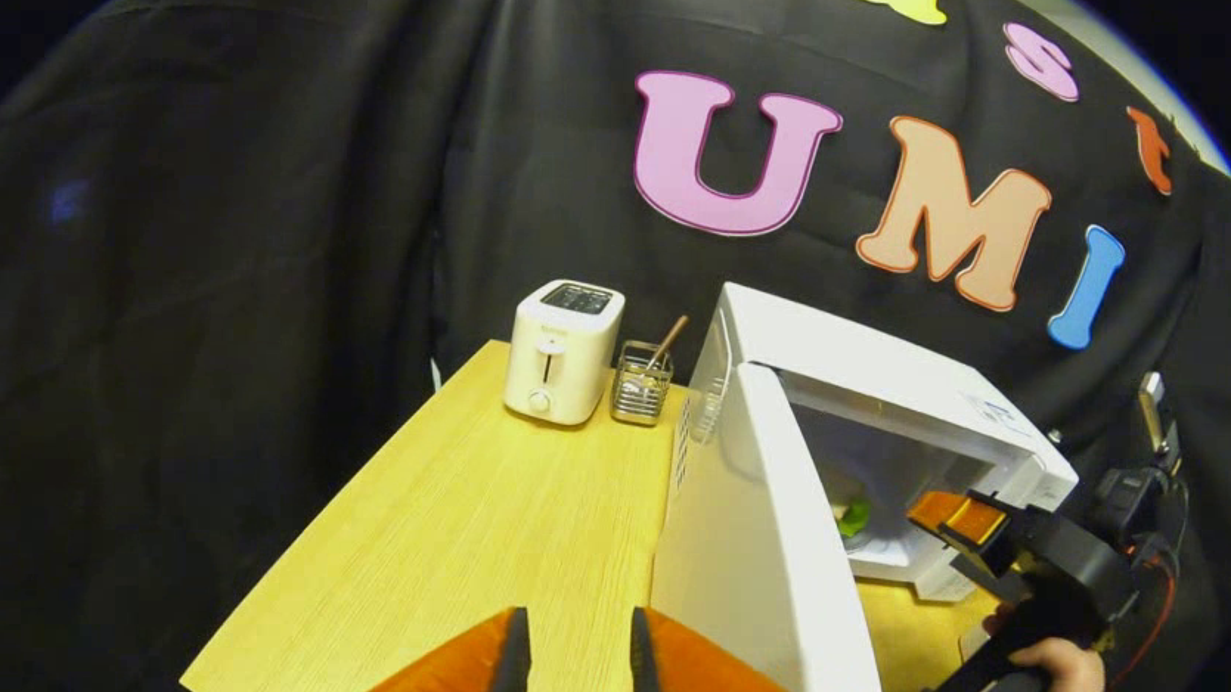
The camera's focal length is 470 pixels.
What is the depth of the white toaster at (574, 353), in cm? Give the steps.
True size ≈ 12.9 cm
Endpoints: (511, 339), (610, 362)
Apparent size = √((610 - 511)² + (362 - 339)²) = 102 px
Depth = focal length × true size / apparent size = 470 × 12.9 / 102 = 59.4 cm
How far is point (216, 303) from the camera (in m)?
0.37
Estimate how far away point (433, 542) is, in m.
0.40
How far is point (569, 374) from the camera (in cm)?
57.7
